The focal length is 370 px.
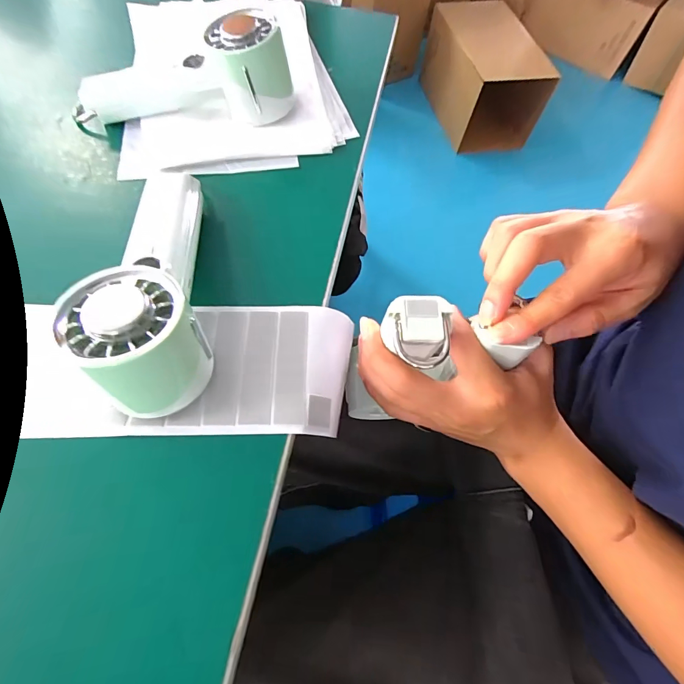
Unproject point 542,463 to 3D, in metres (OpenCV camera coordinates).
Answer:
(0.147, 0.089, 0.272)

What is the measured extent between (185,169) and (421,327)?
0.244m

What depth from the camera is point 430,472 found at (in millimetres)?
392

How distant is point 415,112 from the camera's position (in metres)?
1.537

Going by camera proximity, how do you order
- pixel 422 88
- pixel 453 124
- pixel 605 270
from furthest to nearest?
pixel 422 88 → pixel 453 124 → pixel 605 270

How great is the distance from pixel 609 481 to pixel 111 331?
1.081ft

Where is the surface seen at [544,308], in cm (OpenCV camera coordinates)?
(11.8, -1.9, 21.6)

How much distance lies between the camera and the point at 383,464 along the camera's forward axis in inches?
15.05

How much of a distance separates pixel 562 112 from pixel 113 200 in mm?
1989

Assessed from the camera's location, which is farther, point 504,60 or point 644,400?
point 504,60

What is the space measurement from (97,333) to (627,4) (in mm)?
2299

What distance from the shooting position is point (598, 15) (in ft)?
5.066

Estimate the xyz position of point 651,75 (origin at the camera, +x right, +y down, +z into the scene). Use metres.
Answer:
(1.299, -1.118, 1.558)

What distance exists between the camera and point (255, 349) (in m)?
0.288

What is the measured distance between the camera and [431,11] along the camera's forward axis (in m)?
1.487

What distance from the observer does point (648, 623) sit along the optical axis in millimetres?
243

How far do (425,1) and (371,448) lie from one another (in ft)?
5.787

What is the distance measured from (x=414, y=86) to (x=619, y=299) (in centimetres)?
180.8

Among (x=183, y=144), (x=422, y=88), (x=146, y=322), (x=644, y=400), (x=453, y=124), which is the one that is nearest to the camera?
(x=146, y=322)

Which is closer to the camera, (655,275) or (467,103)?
(655,275)

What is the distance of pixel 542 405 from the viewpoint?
0.866 ft

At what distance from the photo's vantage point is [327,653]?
0.319 meters

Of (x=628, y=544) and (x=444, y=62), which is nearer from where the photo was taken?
(x=628, y=544)
